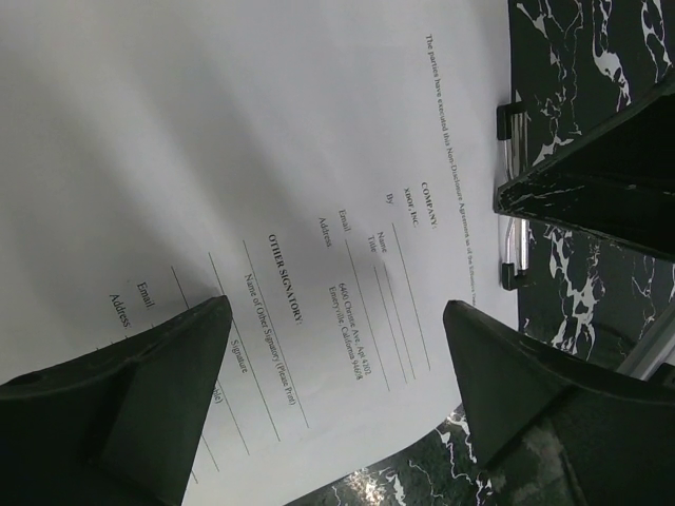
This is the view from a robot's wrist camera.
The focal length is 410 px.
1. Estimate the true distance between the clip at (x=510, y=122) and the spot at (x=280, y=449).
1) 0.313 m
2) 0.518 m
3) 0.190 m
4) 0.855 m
3
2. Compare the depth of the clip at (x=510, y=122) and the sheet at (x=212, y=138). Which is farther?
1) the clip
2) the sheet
1
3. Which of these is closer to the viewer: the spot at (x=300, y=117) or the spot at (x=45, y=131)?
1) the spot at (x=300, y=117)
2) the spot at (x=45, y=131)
2
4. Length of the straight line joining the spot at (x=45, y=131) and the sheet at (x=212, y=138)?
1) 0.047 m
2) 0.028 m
1
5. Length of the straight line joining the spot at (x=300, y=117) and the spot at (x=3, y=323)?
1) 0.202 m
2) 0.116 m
2
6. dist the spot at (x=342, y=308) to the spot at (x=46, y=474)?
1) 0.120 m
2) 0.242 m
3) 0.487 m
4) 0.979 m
1
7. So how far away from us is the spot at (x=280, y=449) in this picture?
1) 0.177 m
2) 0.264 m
1
